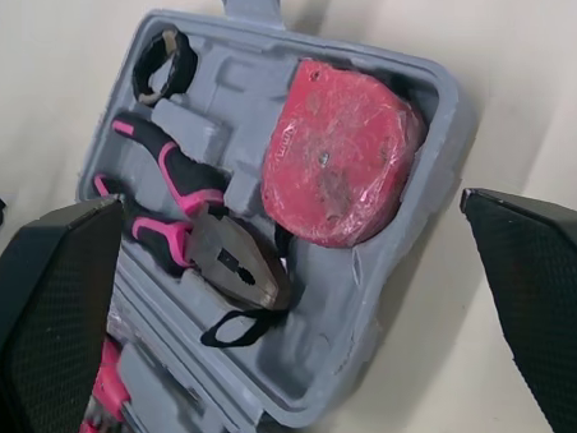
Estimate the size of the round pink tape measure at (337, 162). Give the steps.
Physical span ≈ 5.8 cm
Opposite edges: (309, 240), (370, 76)
Apparent span = sqrt((370 - 309)^2 + (240 - 76)^2) = 175 px
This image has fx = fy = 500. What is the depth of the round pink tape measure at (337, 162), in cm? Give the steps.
Depth = focal length * physical span / apparent span = 500 * 5.8 / 175 = 16.6 cm
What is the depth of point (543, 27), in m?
0.153
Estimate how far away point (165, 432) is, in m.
0.209
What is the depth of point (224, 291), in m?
0.199
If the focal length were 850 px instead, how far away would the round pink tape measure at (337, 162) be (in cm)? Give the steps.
Depth = focal length * physical span / apparent span = 850 * 5.8 / 175 = 28.2 cm
